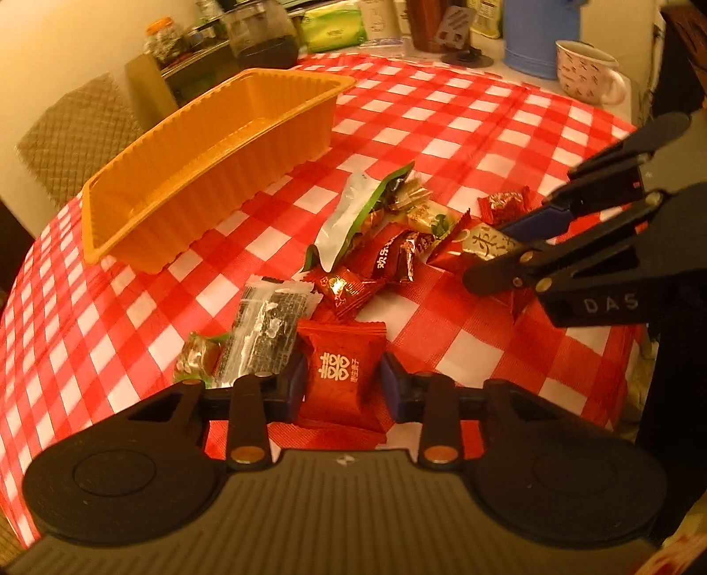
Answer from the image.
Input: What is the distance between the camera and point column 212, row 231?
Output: approx. 27.2 centimetres
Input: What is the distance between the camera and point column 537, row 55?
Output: approx. 32.8 centimetres
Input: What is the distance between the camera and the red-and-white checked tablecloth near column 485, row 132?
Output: approx. 27.8 centimetres
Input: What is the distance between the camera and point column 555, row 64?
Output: approx. 32.2 centimetres
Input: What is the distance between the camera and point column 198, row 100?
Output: approx. 34.0 centimetres
